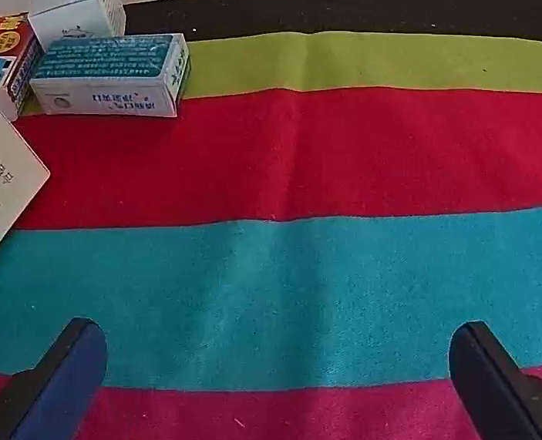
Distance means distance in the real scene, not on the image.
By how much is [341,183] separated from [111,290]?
0.099 m

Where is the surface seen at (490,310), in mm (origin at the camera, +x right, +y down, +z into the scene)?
(79, 34, 157)

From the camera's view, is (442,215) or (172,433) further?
(442,215)

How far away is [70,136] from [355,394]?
0.550 ft

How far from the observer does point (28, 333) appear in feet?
0.543

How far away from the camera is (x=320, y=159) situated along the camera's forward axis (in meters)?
0.193

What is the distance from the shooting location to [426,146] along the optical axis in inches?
7.59

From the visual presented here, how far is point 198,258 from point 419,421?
98 mm

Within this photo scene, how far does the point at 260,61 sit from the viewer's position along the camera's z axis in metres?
0.223

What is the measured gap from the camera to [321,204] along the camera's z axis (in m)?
0.183

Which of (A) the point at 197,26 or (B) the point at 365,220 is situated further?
(A) the point at 197,26

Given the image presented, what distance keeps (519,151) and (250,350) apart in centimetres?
14.1

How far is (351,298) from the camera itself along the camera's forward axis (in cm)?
16.4

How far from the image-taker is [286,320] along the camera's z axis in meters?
0.163

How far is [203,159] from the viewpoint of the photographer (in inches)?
7.75

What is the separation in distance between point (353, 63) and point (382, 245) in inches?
3.80

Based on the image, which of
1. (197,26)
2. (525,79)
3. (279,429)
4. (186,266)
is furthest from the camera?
(197,26)

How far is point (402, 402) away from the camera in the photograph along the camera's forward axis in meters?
0.145

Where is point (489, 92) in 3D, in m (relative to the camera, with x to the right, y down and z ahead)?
(0.106, -0.060, 0.206)

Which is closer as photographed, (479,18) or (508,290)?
(508,290)

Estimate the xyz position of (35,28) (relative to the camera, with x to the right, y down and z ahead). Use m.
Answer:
(-0.120, -0.094, 0.204)

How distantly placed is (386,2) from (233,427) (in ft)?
0.742

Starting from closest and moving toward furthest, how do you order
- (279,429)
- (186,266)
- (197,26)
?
(279,429) → (186,266) → (197,26)
